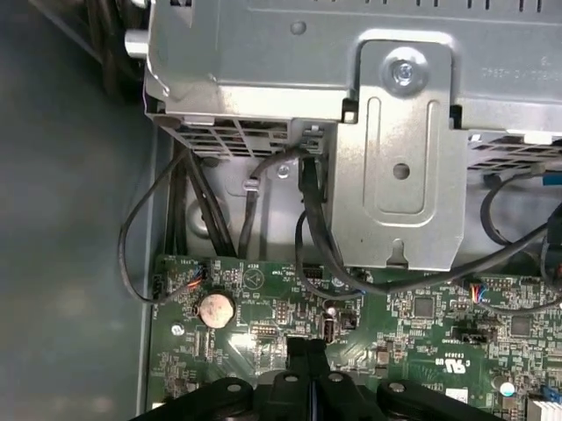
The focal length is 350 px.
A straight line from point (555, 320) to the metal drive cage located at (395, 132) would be 6.8 inches long.
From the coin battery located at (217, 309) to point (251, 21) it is 5.9 inches.
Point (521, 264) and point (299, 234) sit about 5.5 inches from each other.
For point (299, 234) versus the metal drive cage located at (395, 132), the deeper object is point (299, 234).
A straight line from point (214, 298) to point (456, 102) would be 6.1 inches long.
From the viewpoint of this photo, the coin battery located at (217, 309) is 8.0 inches away.
